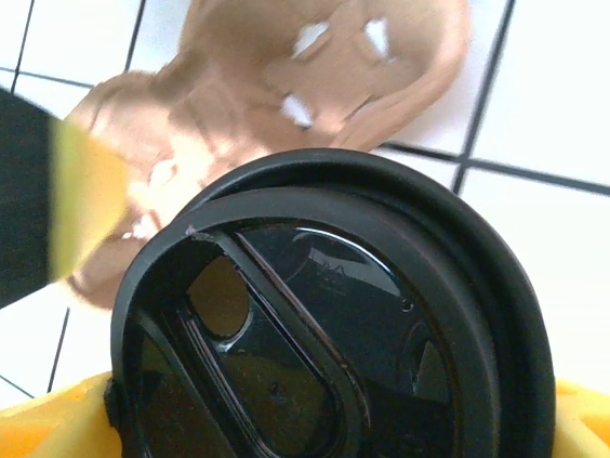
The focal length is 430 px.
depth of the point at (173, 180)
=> 23.2 centimeters
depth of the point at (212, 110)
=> 17.5 centimeters
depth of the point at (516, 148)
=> 17.1 centimeters
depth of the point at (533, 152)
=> 16.8 centimeters
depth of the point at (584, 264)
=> 15.9 centimeters
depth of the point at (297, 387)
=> 7.6 centimeters
